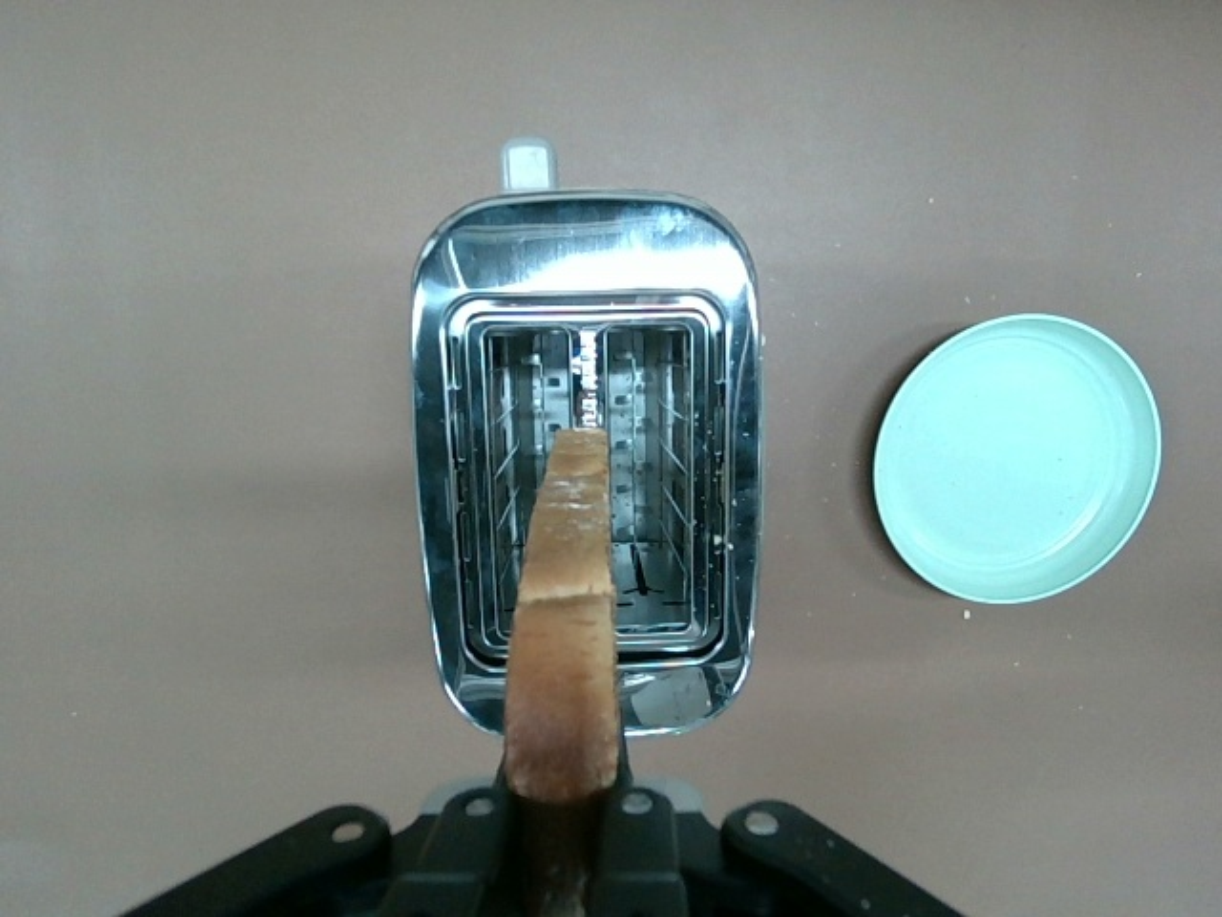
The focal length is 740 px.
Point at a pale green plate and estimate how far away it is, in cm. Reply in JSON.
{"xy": [1020, 440], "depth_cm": 51.1}
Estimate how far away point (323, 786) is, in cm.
53.8
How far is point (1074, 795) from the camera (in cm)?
57.0
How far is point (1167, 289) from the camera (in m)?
0.504
